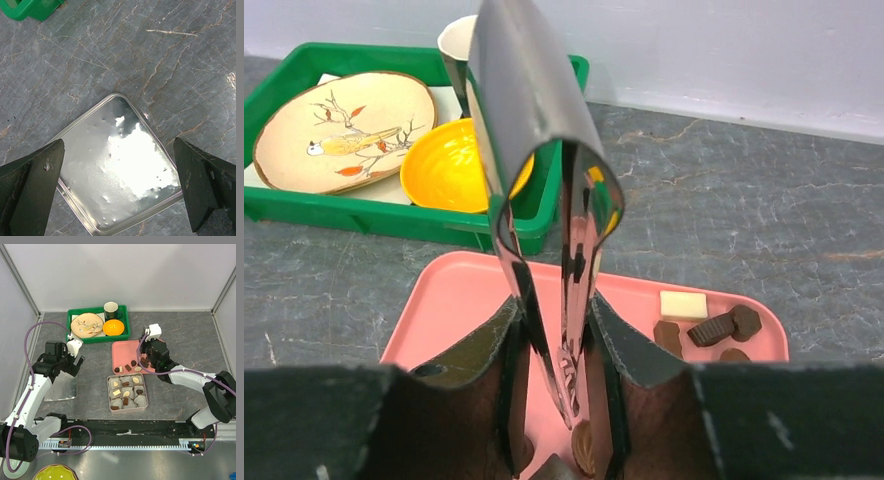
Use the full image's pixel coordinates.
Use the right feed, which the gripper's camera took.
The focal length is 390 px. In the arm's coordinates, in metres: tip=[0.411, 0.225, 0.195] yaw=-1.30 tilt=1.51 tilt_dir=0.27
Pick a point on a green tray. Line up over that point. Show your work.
Green tray: pixel (363, 212)
Where the gripper would land: (557, 294)
Offset right in the picture ≈ -0.173 m
Offset up in the picture ≈ 0.148 m
Picture right, in the arm's axes = (cos(yaw), sin(yaw)) = (cos(-1.30), sin(-1.30)) = (0.267, -0.964)
Picture up, in the arm's axes = (-sin(yaw), cos(yaw)) = (0.964, 0.267)
Move = offset right * picture right + offset up * picture up = -0.173 * (0.267, -0.964) + 0.148 * (0.964, 0.267) = (0.096, 0.206) m
New position = tip + move = (0.411, 0.225) + (0.096, 0.206) = (0.507, 0.431) m
Distance to move = sqrt(0.096^2 + 0.206^2) = 0.227 m
Lined up before the move (within 0.02 m)? 0.227 >= 0.02, so no
